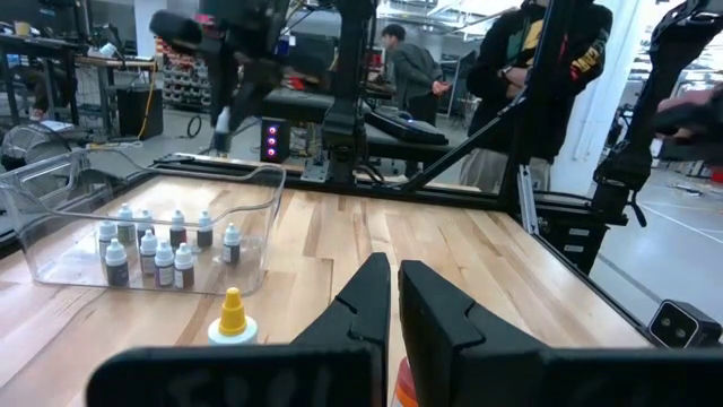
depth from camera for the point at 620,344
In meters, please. Looks like 0.397 meters.
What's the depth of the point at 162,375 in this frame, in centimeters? Depth: 3.5 centimeters.
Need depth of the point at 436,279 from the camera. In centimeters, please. Close to 8.6 centimeters.
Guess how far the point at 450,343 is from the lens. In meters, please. Estimated at 0.061 meters.
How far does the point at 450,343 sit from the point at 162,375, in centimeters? They're about 4.3 centimeters apart.
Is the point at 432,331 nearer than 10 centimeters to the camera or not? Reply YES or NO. YES.
